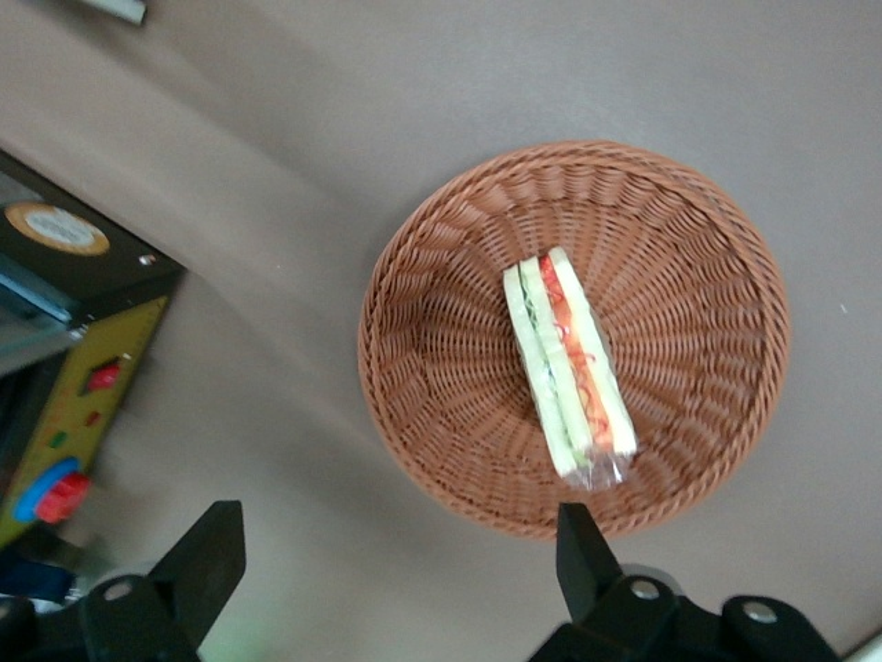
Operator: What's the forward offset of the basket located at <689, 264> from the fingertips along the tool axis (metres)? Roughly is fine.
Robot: 0.24 m
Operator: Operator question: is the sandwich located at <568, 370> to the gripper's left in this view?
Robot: no
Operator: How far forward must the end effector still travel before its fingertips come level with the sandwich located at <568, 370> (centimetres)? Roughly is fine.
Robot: 17 cm
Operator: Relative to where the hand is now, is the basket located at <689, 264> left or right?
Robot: right
